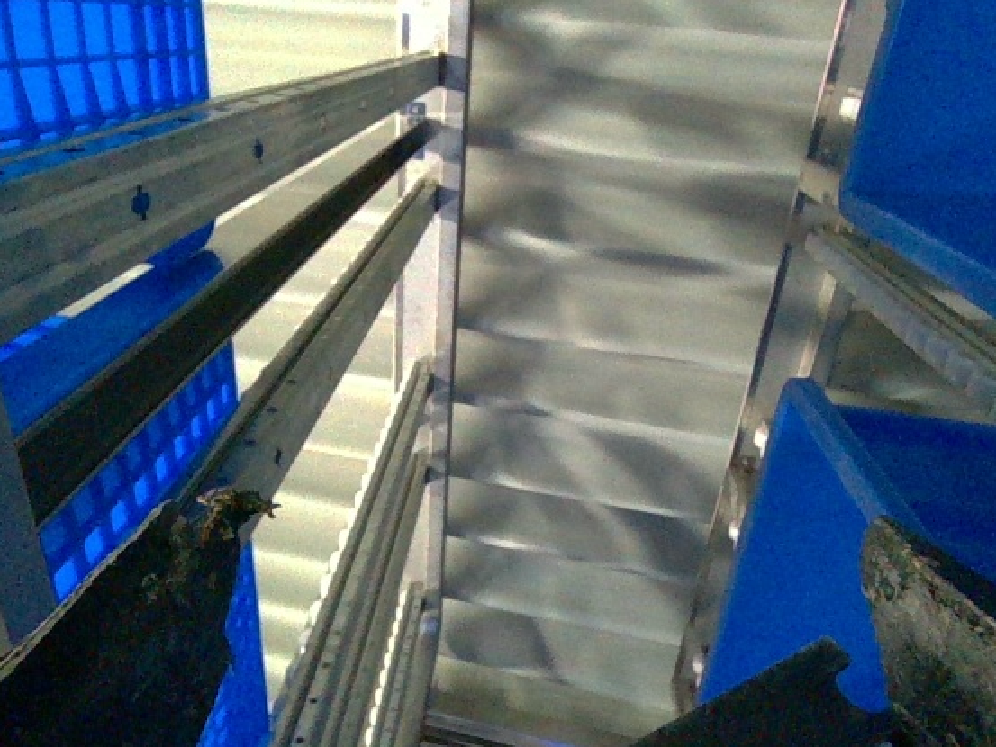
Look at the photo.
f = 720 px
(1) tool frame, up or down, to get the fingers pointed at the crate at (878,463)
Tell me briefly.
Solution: The gripper should go down.
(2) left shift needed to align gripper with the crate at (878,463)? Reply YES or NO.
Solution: NO
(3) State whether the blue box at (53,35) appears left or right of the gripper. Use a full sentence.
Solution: Measured against the claw, the blue box at (53,35) lies left.
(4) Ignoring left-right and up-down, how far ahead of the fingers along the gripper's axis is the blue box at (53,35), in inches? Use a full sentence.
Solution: The blue box at (53,35) lies ahead of the gripper tips, along the gripper axis, by 7.8 inches.
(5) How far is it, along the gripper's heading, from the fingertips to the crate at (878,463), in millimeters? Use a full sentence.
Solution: The axial distance from the jaws to the crate at (878,463) is 221 millimeters.
